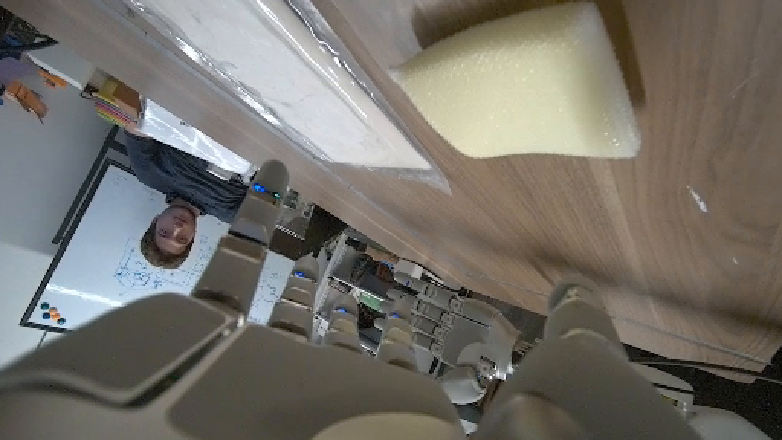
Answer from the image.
The plastic bag at x=271, y=61 is the destination. Which way should the sponge be pushed: left or right?
=> Left
If the sponge stays put, does the plastic bag at x=271, y=61 need a nudge closer to the camera or farther from the camera to meet it?
=> Closer
Based on the image, is the sponge less than 4.1 cm across?
=> No
